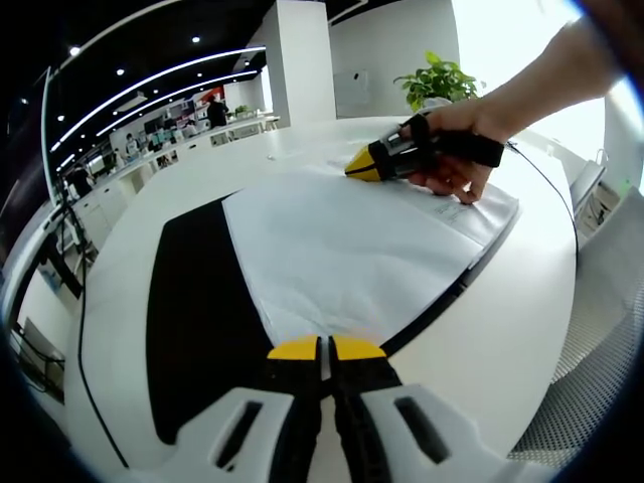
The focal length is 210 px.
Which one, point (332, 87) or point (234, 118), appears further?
point (234, 118)

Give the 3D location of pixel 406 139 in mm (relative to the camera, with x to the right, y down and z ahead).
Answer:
(97, -122, 220)

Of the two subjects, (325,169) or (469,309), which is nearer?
(469,309)

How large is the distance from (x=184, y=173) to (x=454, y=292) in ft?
2.325

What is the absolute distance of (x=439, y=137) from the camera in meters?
0.200

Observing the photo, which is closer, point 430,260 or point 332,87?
point 430,260

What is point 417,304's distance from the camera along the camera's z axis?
131 mm

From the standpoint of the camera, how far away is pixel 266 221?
23.5cm

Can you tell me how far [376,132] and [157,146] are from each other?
18.432ft

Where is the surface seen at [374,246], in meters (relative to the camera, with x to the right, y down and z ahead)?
(0.043, 0.004, 0.179)

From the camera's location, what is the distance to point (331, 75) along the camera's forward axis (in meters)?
2.301

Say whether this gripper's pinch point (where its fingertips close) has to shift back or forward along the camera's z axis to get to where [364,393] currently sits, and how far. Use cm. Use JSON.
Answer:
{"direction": "back", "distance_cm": 6.0}

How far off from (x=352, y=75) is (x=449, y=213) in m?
3.511

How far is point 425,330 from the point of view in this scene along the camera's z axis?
11.8 centimetres

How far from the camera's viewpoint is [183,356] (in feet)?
0.365

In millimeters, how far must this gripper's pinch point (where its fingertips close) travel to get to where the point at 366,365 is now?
42

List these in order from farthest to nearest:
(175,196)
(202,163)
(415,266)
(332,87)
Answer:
(332,87) > (202,163) > (175,196) > (415,266)

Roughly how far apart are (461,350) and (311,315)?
0.340ft

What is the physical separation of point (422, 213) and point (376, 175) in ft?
0.298

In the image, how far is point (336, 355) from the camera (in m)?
0.090

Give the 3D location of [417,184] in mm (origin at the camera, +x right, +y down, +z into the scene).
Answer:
(119, -73, 247)

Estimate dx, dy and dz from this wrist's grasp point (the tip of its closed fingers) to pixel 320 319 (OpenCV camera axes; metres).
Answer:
(-0.006, -0.007, 0.017)

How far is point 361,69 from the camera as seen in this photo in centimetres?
246.5

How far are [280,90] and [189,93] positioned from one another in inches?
183.51

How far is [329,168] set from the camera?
331mm

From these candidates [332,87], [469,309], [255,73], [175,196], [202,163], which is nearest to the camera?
[469,309]

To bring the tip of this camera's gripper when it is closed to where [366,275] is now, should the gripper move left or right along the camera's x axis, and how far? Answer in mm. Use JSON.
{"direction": "right", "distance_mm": 28}
